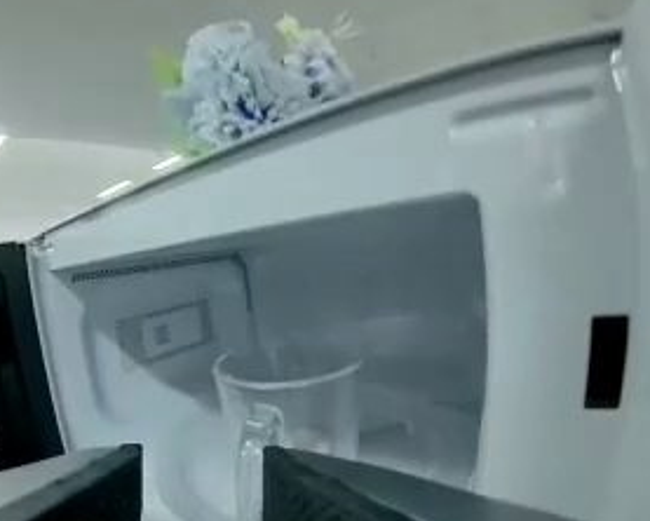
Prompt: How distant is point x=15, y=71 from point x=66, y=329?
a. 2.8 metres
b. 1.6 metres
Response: a. 2.8 metres

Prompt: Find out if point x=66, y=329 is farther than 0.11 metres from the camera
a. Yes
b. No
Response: a. Yes

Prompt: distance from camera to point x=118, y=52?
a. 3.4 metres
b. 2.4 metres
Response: b. 2.4 metres

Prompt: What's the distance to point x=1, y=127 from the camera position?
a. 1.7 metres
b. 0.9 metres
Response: a. 1.7 metres

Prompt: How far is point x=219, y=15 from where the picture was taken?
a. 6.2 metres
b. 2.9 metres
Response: b. 2.9 metres

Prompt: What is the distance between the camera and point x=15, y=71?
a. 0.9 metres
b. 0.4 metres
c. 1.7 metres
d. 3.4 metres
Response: c. 1.7 metres

